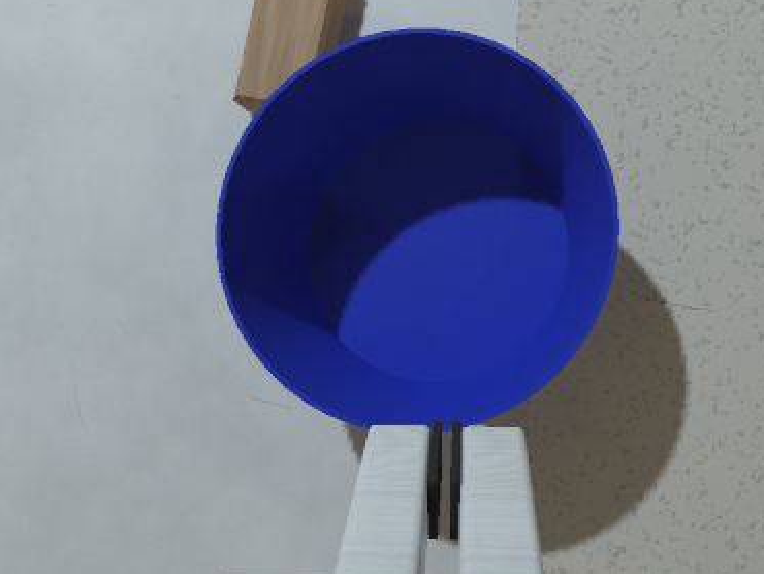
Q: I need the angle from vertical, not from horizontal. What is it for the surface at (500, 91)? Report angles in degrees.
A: 10
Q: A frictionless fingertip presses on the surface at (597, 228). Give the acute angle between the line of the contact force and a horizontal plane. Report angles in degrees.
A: 10
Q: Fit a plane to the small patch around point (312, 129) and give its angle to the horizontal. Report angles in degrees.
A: 80
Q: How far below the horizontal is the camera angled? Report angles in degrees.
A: 76
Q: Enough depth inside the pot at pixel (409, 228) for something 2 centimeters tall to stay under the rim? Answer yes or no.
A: Yes
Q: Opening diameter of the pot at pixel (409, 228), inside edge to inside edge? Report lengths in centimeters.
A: 10
